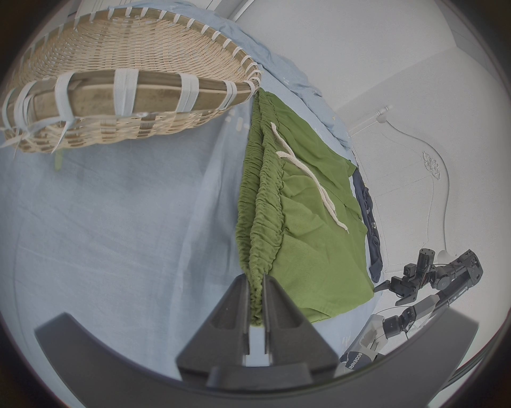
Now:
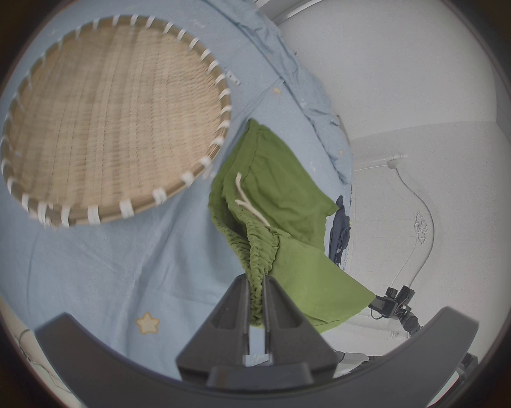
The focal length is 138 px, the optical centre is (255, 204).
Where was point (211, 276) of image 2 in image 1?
hidden
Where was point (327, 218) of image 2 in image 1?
[349, 179]
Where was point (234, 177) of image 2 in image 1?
[269, 126]
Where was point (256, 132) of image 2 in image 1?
[265, 96]
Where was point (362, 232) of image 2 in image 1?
[380, 190]
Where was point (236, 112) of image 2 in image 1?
hidden
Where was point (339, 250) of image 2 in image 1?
[368, 211]
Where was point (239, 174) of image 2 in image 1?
[272, 123]
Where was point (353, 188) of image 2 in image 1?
[354, 153]
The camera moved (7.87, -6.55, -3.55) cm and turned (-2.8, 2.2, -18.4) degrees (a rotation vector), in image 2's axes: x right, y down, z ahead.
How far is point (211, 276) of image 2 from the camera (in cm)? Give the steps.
In image 1: hidden, so can't triangulate
Depth by eye ≈ 19.9 cm
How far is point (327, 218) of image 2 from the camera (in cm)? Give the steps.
In image 1: (349, 179)
Lens distortion: too large to triangulate
Depth by eye ≈ 57.9 cm
